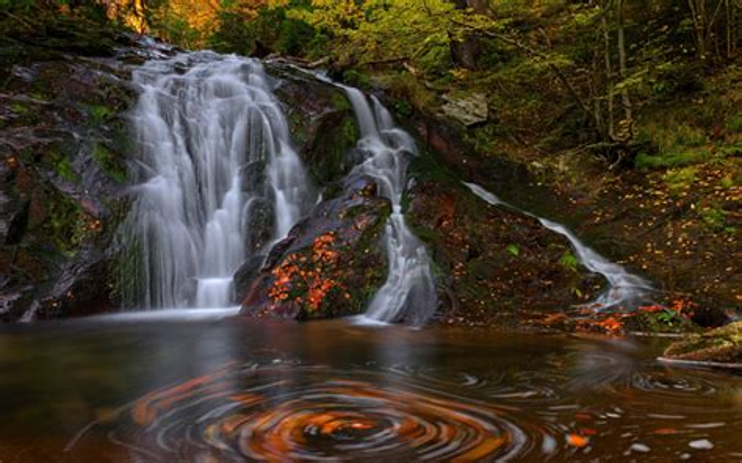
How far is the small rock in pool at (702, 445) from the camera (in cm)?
278.5
